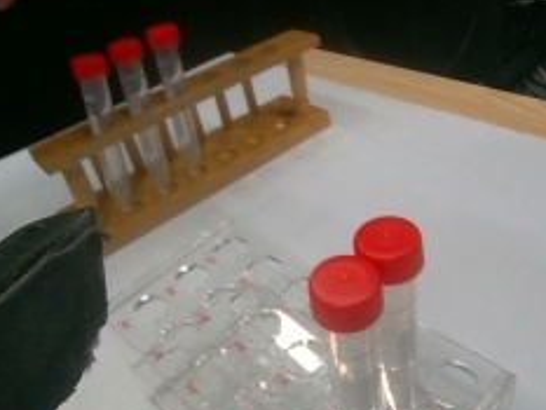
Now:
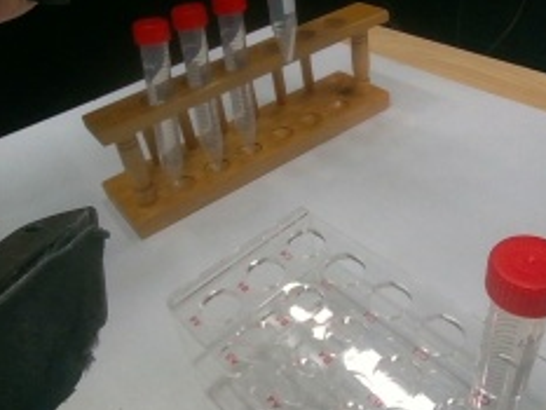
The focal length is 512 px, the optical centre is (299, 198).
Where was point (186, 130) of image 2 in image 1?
[134, 157]
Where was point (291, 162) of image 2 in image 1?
[237, 182]
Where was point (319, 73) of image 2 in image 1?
[262, 98]
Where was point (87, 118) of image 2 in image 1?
[34, 150]
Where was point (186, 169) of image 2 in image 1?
[135, 195]
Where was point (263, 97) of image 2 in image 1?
[209, 123]
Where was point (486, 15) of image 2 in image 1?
[440, 36]
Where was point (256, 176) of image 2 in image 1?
[204, 197]
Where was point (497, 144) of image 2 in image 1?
[428, 152]
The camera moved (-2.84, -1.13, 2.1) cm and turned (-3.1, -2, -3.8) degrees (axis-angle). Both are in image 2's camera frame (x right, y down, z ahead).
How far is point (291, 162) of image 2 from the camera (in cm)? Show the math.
Match in image 1: (237, 182)
Lens distortion: small
Corrected for the turn = (237, 182) rotated by (3.1, 2, 3.8) degrees = (257, 151)
Disparity in x = 257 - 291 = -34 px
Pixels from centre = 257 - 299 = -42 px
Depth = (focal length · move right - pixels from centre · move ahead) / disparity = (512 · (-2.84) - (-42) · 2.1) / (-34) = (-1454.08 - (-88.2)) / (-34) = -1365.88 / (-34) = 40.2 cm
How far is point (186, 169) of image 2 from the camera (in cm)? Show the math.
Match in image 1: (135, 195)
Lens distortion: small
Corrected for the turn = (135, 195) rotated by (3.1, 2, 3.8) degrees = (156, 157)
Disparity in x = 156 - 186 = -30 px
Pixels from centre = 156 - 299 = -143 px
Depth = (focal length · move right - pixels from centre · move ahead) / disparity = (512 · (-2.84) - (-143) · 2.1) / (-30) = (-1454.08 - (-300.3)) / (-30) = -1153.78 / (-30) = 38.5 cm
